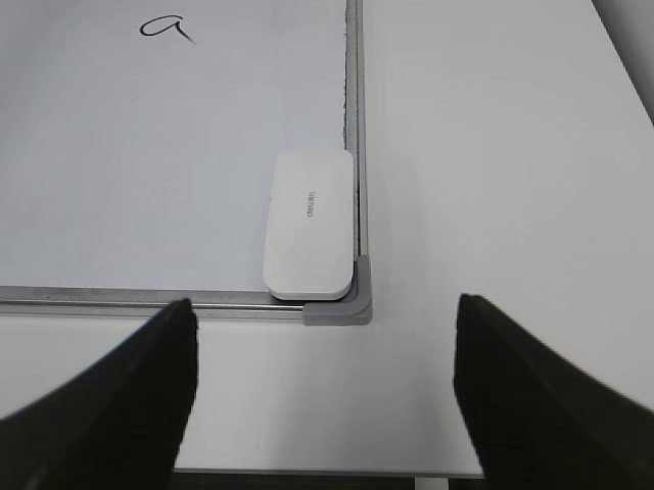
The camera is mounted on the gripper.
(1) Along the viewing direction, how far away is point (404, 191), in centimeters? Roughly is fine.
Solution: Approximately 42 cm.
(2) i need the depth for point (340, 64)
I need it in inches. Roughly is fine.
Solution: Approximately 20 in.
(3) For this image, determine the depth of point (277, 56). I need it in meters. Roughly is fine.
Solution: Approximately 0.51 m.
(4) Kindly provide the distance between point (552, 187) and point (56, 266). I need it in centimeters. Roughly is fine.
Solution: Approximately 40 cm.
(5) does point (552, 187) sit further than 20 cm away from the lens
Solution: Yes.
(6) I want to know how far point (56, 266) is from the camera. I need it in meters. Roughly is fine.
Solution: Approximately 0.38 m.
